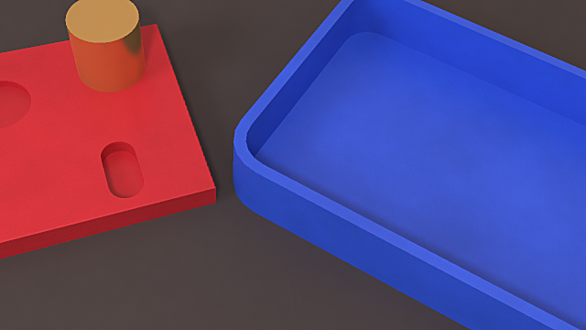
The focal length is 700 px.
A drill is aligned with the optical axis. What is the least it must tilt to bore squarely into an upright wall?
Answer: 54 degrees
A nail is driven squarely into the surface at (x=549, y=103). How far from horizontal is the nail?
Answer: 0 degrees
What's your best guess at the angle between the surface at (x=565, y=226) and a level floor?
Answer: 0 degrees
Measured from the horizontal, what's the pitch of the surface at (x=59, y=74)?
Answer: 0 degrees
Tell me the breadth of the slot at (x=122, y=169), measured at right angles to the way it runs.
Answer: 2 cm
